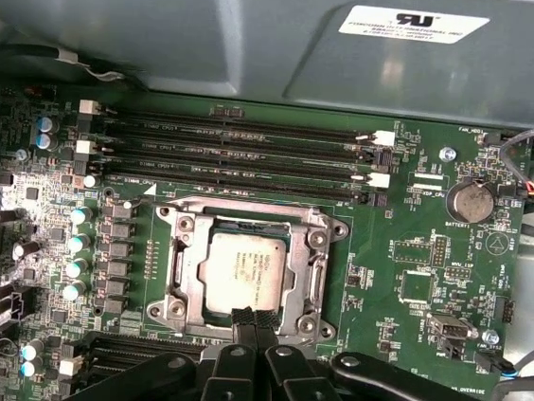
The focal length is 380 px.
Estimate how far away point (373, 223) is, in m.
0.200
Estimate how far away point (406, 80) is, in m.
0.135
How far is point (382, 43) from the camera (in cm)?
10.2
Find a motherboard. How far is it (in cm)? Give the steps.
Pixel: (156, 213)
Edge pixels: (3, 242), (514, 265)
Size in the image = √((514 - 3)² + (265 - 242)²) = 512 px
Real size ≈ 27.9 cm
Distance from the camera = focal length · real size / size in the image = 380 · 27.9 / 512 = 20.7 cm
